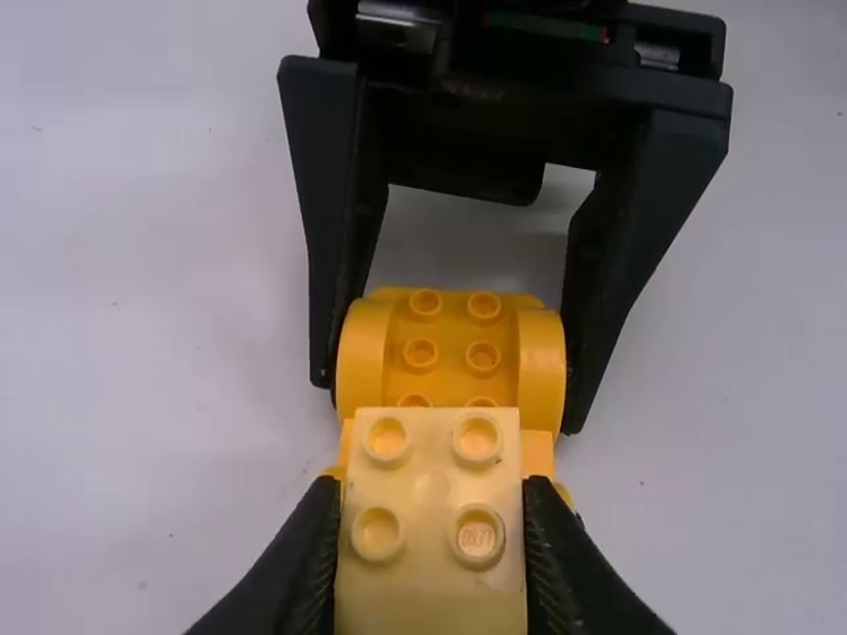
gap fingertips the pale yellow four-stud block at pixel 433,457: 1.0 cm
